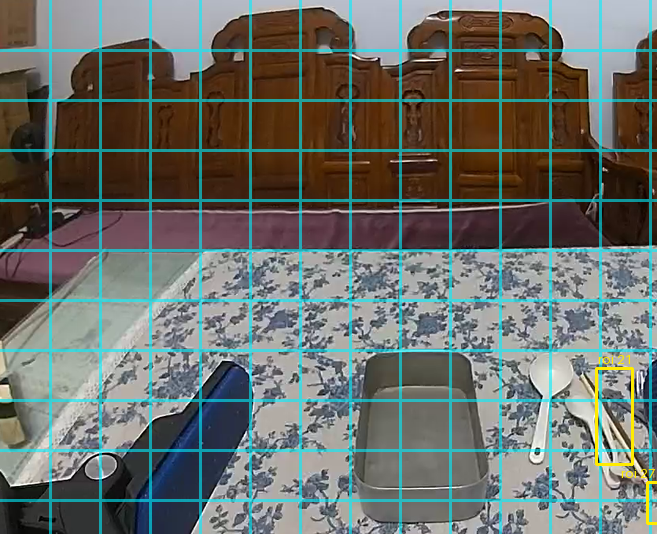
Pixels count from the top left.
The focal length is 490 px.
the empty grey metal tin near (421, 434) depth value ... 51 cm
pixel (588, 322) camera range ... 66 cm
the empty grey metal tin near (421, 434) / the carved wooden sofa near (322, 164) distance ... 122 cm
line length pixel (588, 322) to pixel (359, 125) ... 110 cm
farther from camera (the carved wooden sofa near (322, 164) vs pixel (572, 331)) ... the carved wooden sofa near (322, 164)
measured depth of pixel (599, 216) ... 125 cm
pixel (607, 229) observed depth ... 119 cm
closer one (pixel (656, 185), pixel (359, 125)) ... pixel (656, 185)
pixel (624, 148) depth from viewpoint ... 139 cm
